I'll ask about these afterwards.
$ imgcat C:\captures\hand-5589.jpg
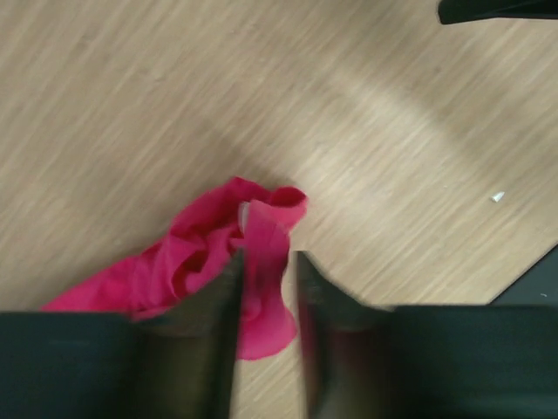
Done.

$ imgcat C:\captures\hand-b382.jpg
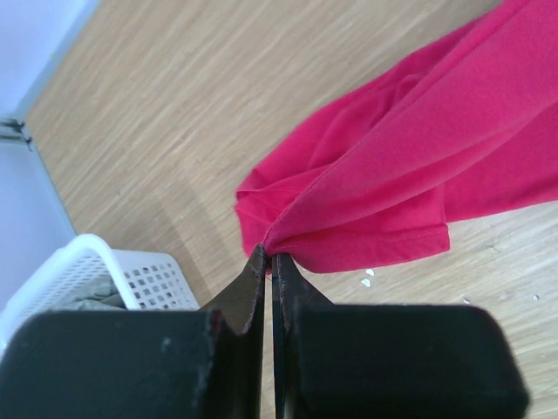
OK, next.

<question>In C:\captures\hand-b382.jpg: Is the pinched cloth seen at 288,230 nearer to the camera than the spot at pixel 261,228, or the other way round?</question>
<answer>pinched cloth seen at 288,230</answer>
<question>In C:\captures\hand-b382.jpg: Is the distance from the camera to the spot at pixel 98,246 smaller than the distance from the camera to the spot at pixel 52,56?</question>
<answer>yes</answer>
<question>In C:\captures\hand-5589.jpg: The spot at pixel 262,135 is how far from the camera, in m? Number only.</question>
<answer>0.370</answer>
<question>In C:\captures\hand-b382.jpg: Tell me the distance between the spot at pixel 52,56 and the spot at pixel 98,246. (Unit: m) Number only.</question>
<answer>0.339</answer>
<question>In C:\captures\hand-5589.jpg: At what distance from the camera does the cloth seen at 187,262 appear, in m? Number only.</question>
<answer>0.358</answer>
